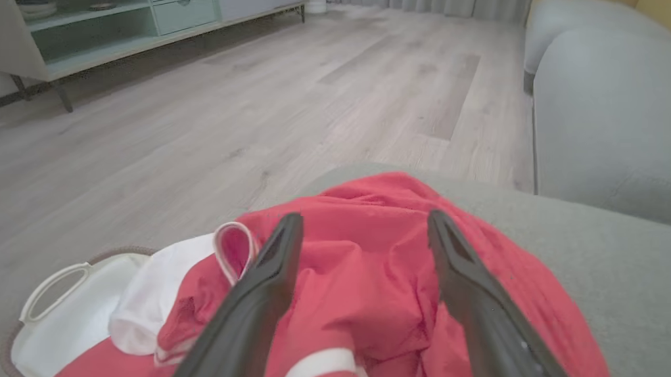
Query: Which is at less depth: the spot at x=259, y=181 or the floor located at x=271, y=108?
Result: The spot at x=259, y=181
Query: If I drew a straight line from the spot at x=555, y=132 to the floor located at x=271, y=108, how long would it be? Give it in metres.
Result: 1.075 metres
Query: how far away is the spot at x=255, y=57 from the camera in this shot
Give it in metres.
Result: 2.020 metres
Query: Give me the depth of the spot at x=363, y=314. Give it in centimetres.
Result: 15.2 centimetres
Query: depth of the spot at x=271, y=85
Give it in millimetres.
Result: 1617 millimetres
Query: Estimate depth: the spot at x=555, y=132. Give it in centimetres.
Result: 74.7 centimetres
